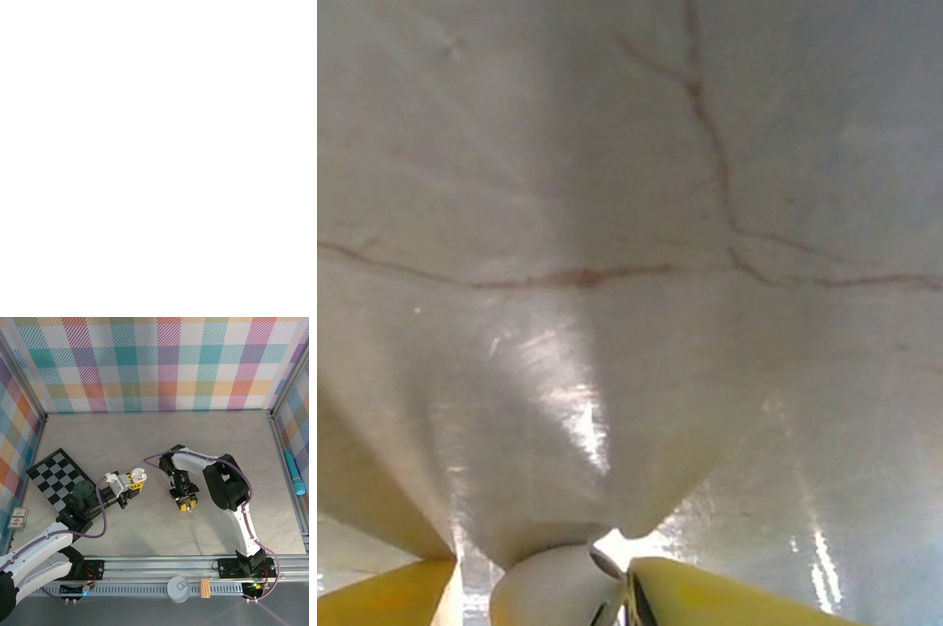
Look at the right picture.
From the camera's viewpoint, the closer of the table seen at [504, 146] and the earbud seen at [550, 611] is the table.
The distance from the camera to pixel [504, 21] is 0.031 metres.
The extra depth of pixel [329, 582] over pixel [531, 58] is 0.056 metres.
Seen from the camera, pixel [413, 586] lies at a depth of 0.078 metres.
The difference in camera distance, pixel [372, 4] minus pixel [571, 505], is -0.048 metres.
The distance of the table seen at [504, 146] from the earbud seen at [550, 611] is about 0.062 metres.
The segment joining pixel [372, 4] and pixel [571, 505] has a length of 0.058 metres.
